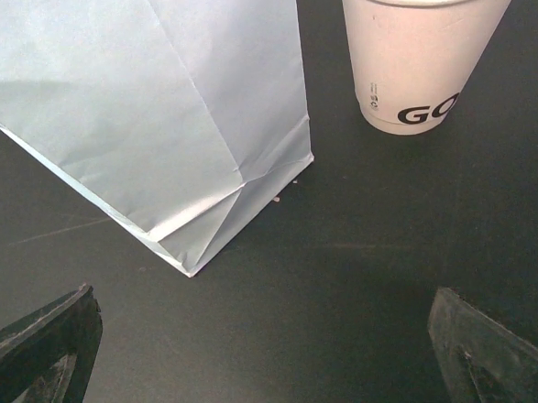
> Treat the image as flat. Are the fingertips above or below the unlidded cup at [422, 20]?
Below
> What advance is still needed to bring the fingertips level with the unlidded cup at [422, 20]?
10.0 cm
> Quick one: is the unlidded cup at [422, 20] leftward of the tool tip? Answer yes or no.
No
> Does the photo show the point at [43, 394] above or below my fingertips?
Below
